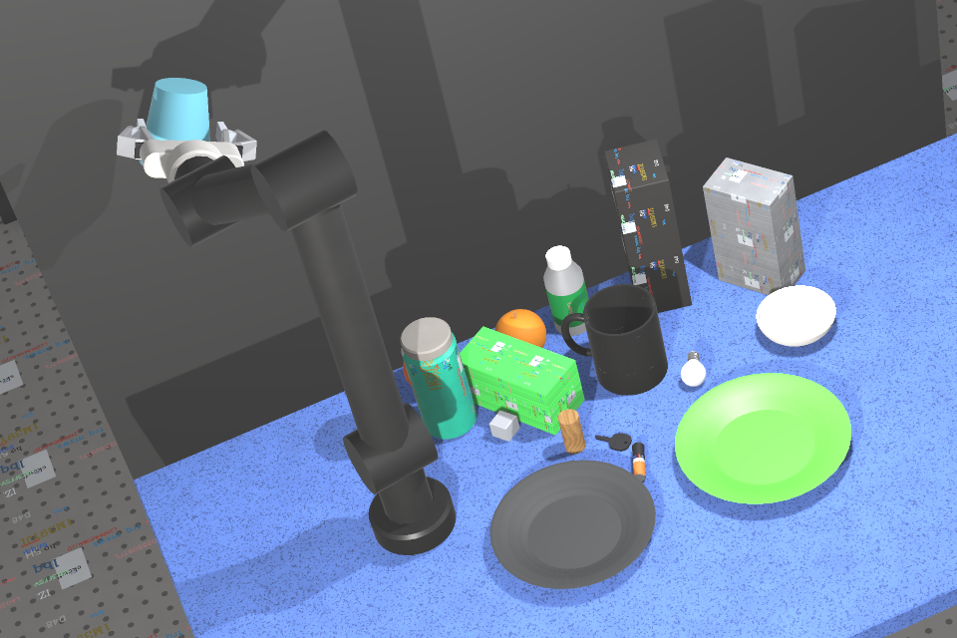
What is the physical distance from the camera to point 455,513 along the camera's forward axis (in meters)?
2.736

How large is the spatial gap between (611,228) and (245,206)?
1.036 m

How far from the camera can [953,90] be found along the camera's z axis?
14.888 feet

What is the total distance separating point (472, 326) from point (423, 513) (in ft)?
2.476

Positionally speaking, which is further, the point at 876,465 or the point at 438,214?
the point at 438,214

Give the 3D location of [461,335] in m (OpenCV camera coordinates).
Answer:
(-0.025, 0.024, 3.428)

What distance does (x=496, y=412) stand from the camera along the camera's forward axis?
285.1 centimetres

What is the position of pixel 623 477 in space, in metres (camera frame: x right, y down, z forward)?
(0.167, 0.182, 2.715)

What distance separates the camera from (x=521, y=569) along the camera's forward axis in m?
2.648

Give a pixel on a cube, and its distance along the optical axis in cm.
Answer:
(504, 426), 280.0 cm

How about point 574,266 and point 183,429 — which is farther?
point 183,429

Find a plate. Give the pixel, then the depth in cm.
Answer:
(572, 524), 269.6 cm

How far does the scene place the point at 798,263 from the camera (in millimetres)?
2900

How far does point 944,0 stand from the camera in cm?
473.8

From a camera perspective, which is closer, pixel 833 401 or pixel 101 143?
pixel 833 401

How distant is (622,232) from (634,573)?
443mm

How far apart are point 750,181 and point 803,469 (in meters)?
0.364

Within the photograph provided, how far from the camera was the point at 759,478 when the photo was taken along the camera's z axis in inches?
105.91

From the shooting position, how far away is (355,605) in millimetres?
2679
